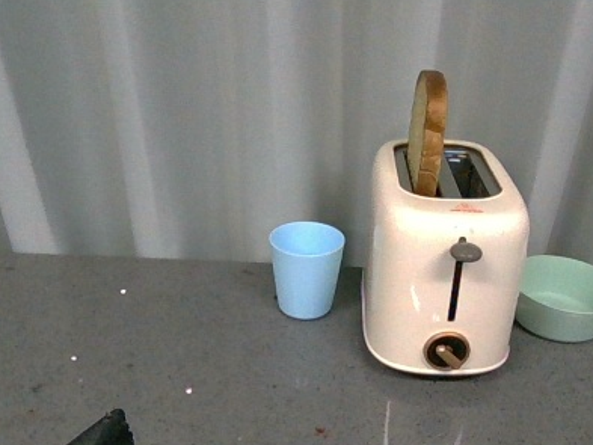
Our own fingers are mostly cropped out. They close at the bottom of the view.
The camera is separated from the toaster at (447, 252) by 48.6 cm.
The left-right offset of the toaster at (447, 252) with respect to the end effector is 9.1 cm right.
